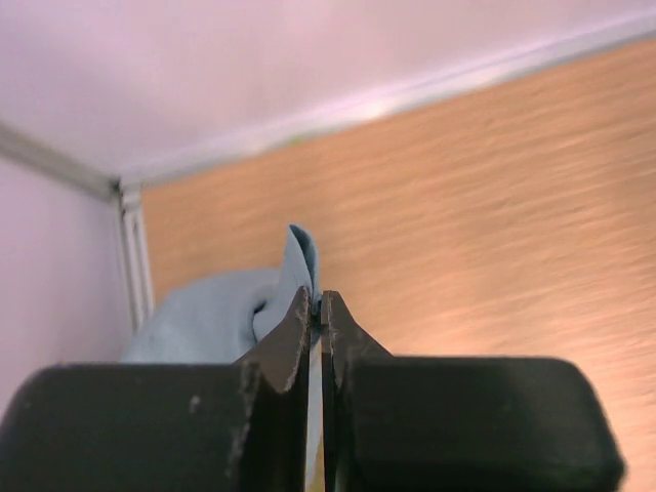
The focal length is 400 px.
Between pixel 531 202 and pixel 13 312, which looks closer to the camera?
pixel 13 312

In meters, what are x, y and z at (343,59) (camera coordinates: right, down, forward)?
(0.018, -0.228, 0.484)

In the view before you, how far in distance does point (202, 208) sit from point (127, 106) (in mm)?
163

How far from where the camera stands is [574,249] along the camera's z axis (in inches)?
19.21

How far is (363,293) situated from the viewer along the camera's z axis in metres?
0.519

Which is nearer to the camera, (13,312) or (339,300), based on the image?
(339,300)

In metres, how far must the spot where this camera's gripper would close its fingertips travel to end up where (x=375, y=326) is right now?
0.375

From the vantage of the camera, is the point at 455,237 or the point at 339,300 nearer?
the point at 339,300

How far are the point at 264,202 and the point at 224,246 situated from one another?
0.083 meters

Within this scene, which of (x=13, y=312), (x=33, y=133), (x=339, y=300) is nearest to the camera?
(x=339, y=300)

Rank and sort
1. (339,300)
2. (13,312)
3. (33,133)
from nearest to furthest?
1. (339,300)
2. (13,312)
3. (33,133)

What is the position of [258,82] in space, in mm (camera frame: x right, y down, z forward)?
(-86, -202, 489)

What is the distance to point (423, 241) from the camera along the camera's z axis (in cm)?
51.9

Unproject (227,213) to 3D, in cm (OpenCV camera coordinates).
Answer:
(-14.5, -4.9, 57.1)

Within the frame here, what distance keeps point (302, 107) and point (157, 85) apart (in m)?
0.190

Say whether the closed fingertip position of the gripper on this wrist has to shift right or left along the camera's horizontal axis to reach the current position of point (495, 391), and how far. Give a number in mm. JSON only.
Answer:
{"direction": "right", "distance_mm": 17}

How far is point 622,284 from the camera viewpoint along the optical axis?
1.550 feet

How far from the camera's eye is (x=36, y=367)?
452mm

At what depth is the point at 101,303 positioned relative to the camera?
578 mm

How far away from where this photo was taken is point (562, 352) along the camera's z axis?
0.470 metres

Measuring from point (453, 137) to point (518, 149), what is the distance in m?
0.084

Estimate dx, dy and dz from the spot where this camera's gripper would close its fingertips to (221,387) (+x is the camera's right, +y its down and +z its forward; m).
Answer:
(-0.005, -0.007, -0.117)

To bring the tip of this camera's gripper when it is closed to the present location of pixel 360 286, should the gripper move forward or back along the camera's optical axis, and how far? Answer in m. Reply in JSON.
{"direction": "forward", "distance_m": 0.372}

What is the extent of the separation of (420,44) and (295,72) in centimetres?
15.7

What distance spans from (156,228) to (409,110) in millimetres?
399

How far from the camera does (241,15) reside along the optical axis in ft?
1.279

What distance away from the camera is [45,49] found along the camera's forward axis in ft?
1.232
